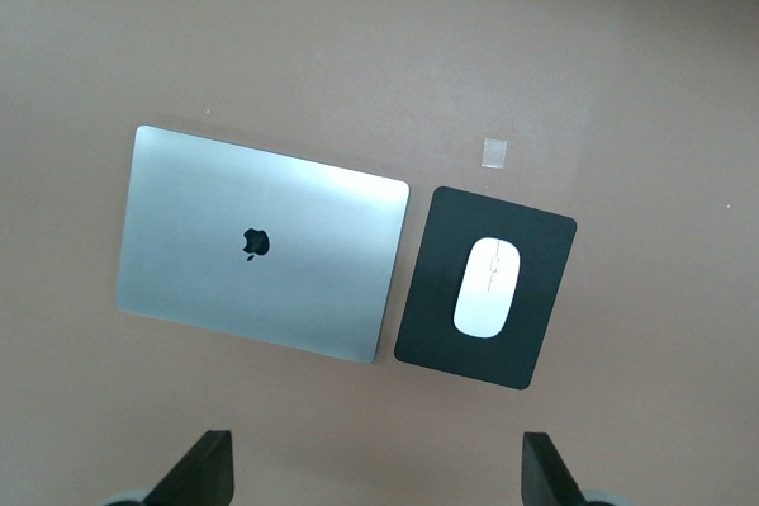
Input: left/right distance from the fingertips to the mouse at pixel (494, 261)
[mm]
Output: right 105 millimetres
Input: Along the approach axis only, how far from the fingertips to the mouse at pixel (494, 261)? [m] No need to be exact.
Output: 0.39 metres
